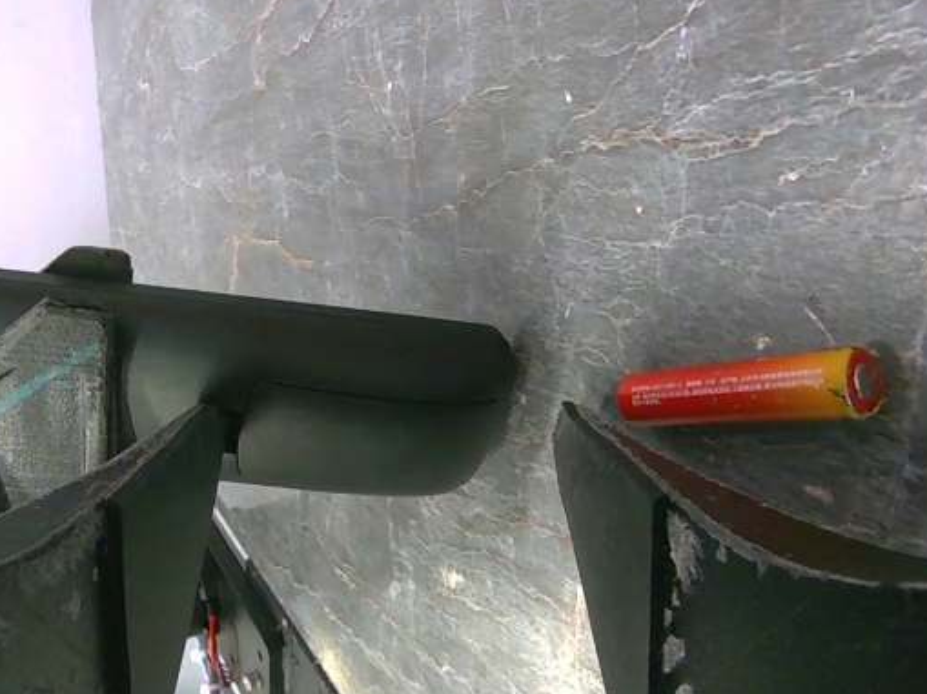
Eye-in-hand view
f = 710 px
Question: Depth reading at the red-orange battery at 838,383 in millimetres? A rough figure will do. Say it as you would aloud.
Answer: one hundred one millimetres

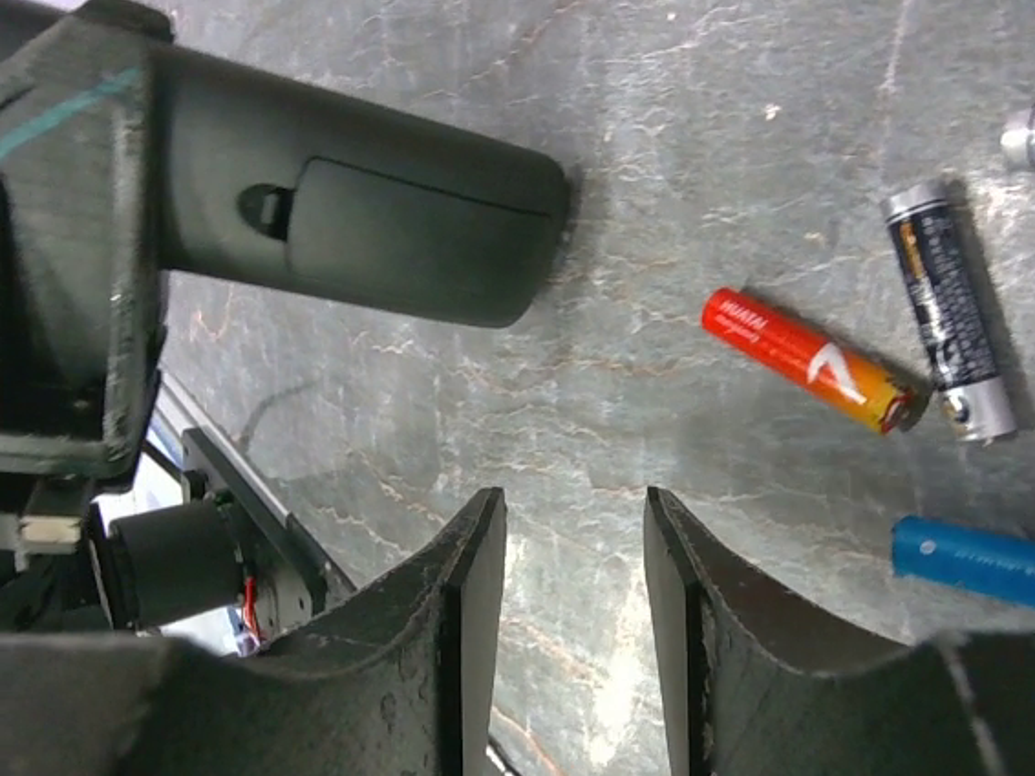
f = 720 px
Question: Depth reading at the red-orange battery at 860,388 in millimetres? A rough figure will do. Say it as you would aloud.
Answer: one hundred twenty-four millimetres

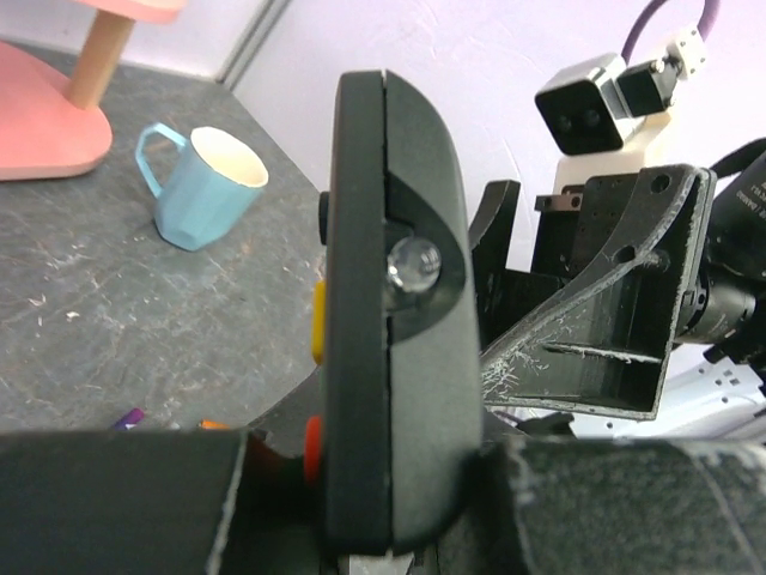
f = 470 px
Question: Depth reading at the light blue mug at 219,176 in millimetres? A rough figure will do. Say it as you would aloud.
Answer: four hundred twenty-nine millimetres

